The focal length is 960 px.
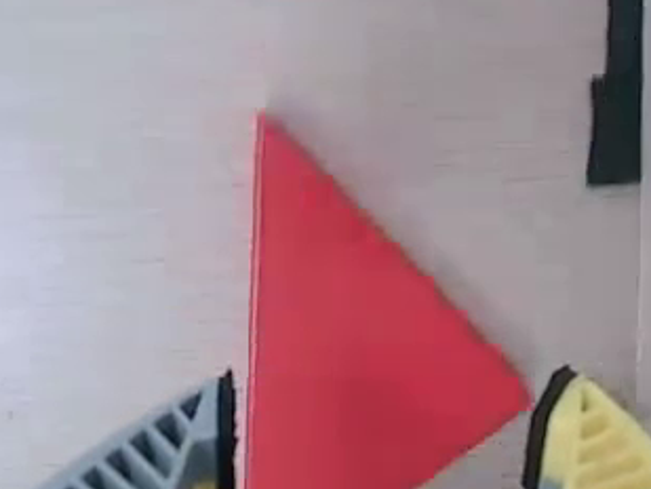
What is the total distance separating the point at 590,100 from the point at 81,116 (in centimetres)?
8.0

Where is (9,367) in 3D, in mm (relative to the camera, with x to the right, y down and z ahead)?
(-55, 21, 163)

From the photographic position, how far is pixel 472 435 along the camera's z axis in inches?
6.67

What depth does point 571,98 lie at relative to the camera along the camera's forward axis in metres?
0.151

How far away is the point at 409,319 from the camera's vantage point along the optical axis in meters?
0.161

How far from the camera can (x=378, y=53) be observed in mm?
147

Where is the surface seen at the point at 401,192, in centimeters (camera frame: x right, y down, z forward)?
(1.2, -0.8, 15.5)

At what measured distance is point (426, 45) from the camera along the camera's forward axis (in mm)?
147

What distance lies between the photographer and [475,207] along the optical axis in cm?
15.7

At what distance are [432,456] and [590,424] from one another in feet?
0.186

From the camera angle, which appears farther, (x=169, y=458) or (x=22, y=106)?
(x=22, y=106)

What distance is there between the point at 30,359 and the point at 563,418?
90 millimetres

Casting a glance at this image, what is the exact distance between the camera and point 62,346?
162mm

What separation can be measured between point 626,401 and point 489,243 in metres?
0.040

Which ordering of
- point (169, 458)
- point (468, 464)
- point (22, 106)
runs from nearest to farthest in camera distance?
point (169, 458) → point (22, 106) → point (468, 464)

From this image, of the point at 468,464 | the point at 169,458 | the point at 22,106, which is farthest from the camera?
the point at 468,464

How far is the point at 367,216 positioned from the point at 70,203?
4.8 cm

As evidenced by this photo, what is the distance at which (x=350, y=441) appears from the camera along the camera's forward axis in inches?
6.63

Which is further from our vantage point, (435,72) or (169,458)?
(435,72)

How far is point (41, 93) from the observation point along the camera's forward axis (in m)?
0.148

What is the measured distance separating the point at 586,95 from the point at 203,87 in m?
0.059

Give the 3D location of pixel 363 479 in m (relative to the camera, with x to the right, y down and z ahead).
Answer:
(0.007, 0.042, 0.171)

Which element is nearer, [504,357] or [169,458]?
[169,458]
